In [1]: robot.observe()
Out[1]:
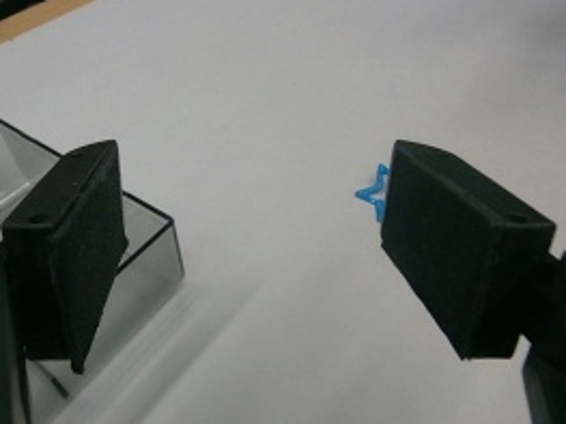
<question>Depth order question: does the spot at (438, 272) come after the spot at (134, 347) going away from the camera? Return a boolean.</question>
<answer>False</answer>
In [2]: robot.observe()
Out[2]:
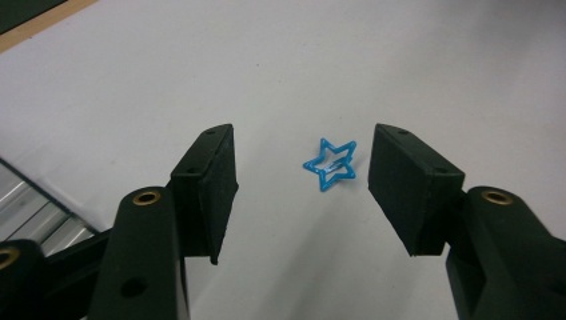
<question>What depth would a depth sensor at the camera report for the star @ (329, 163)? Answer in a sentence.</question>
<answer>The z-distance from the camera to the star @ (329, 163) is 169 millimetres.</answer>
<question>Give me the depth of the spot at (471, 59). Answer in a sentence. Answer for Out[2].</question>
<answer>The distance from the camera to the spot at (471, 59) is 208 millimetres.</answer>
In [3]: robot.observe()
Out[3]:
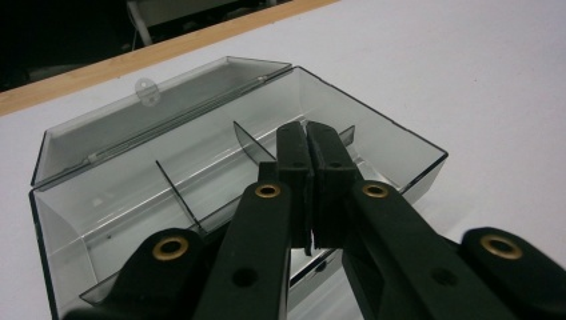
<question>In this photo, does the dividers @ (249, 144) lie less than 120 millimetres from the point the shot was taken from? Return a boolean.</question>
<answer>False</answer>
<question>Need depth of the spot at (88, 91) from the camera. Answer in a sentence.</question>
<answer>From where the picture was taken, the spot at (88, 91) is about 307 millimetres away.</answer>
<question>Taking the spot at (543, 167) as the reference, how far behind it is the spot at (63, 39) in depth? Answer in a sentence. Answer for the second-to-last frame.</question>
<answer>How much farther the spot at (63, 39) is than the spot at (543, 167) from the camera: 138 millimetres.</answer>
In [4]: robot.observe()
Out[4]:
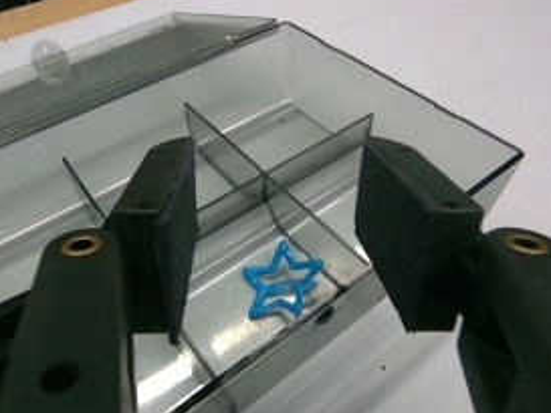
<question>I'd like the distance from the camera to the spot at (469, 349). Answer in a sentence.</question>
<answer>The camera's distance to the spot at (469, 349) comes out to 79 millimetres.</answer>
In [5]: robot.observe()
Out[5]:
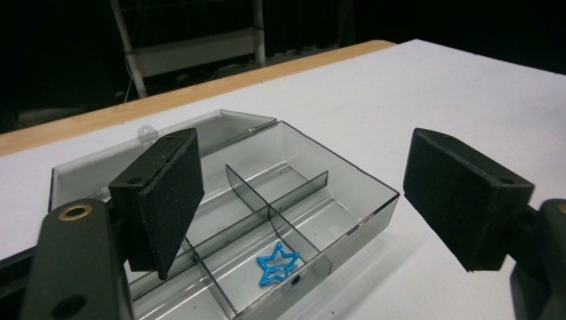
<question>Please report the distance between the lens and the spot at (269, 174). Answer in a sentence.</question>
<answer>The camera sees the spot at (269, 174) at a depth of 275 millimetres.</answer>
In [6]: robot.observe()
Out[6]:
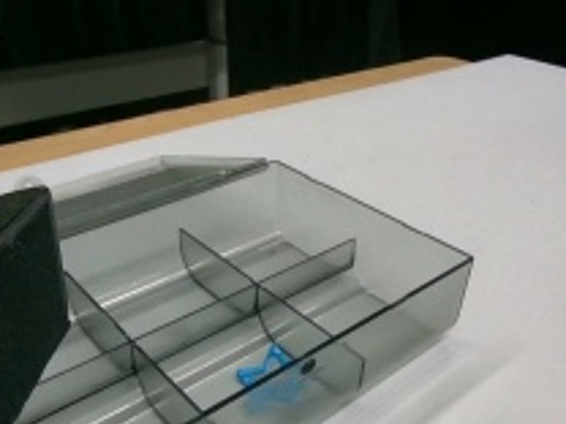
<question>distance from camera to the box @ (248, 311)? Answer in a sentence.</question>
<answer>The distance from the camera to the box @ (248, 311) is 256 millimetres.</answer>
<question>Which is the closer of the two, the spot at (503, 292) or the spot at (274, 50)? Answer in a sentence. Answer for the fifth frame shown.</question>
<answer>Of the spot at (503, 292) and the spot at (274, 50), the one in front from the camera's view is the spot at (503, 292).</answer>
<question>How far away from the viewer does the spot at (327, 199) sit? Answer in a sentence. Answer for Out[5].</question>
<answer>From the look of it, the spot at (327, 199) is 244 millimetres from the camera.</answer>
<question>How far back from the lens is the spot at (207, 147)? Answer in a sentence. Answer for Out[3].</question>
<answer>The estimated depth of the spot at (207, 147) from the camera is 214 millimetres.</answer>
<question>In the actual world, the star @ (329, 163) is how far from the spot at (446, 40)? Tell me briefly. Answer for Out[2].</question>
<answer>The star @ (329, 163) and the spot at (446, 40) are 147 millimetres apart.</answer>
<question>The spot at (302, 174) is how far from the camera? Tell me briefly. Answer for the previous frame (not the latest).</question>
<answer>The depth at the spot at (302, 174) is 271 millimetres.</answer>
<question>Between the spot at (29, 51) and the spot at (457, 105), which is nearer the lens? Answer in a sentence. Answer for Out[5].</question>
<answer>In the comparison between the spot at (457, 105) and the spot at (29, 51), the closer to the camera is the spot at (457, 105).</answer>
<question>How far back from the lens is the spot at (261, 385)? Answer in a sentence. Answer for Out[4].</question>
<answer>The spot at (261, 385) lies at roughly 126 millimetres from the camera.</answer>
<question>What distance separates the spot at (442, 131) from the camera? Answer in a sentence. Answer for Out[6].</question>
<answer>Relative to the camera, the spot at (442, 131) sits at a depth of 494 millimetres.</answer>
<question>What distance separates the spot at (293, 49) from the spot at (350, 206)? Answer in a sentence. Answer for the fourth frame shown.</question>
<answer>Measured in 3D, the distance from the spot at (293, 49) to the spot at (350, 206) is 85 millimetres.</answer>
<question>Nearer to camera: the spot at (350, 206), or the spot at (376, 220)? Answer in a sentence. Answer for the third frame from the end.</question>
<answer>Of the spot at (376, 220) and the spot at (350, 206), the one nearer the lens is the spot at (376, 220).</answer>
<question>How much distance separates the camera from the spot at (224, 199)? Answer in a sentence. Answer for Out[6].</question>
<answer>The picture puts the spot at (224, 199) at a depth of 307 millimetres.</answer>
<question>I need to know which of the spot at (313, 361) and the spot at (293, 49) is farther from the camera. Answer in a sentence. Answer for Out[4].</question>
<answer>Out of the spot at (313, 361) and the spot at (293, 49), the one further from the camera is the spot at (293, 49).</answer>
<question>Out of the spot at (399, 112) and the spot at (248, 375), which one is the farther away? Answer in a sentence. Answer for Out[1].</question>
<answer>Checking the spot at (399, 112) against the spot at (248, 375), the farther from the camera turns out to be the spot at (399, 112).</answer>
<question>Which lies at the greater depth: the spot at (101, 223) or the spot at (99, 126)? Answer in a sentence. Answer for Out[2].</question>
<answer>Ranking the spot at (101, 223) and the spot at (99, 126) by depth, the farther comes out as the spot at (99, 126).</answer>
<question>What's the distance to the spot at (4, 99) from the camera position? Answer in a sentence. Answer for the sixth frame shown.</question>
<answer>Along the camera's viewing axis, the spot at (4, 99) is 1675 millimetres out.</answer>
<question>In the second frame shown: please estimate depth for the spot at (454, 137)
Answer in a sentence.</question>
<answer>In camera coordinates, the spot at (454, 137) has a depth of 171 millimetres.</answer>
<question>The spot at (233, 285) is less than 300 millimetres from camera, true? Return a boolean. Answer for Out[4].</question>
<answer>True</answer>
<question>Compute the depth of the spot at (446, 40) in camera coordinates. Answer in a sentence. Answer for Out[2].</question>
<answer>The spot at (446, 40) appears at a camera distance of 222 millimetres.</answer>
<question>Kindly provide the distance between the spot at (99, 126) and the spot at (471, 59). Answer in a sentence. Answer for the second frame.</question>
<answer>The spot at (99, 126) and the spot at (471, 59) sit about 275 millimetres from each other.</answer>
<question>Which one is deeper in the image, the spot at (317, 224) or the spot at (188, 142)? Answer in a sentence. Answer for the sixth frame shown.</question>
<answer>Between the spot at (188, 142) and the spot at (317, 224), the more distant from the lens is the spot at (188, 142).</answer>
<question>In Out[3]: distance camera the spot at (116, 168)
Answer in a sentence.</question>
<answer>The distance between the lens and the spot at (116, 168) is 182 millimetres.</answer>
